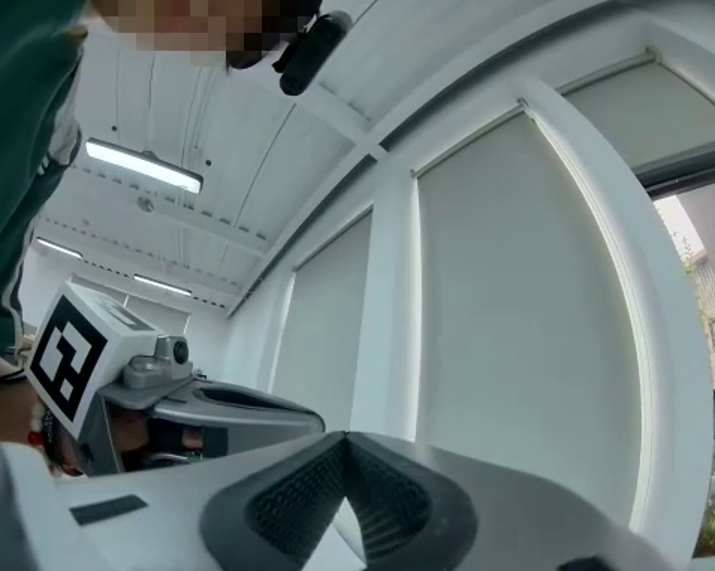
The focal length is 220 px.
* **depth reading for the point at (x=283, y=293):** 2.3 m.
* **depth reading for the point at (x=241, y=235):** 2.3 m.
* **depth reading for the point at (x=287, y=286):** 2.3 m.
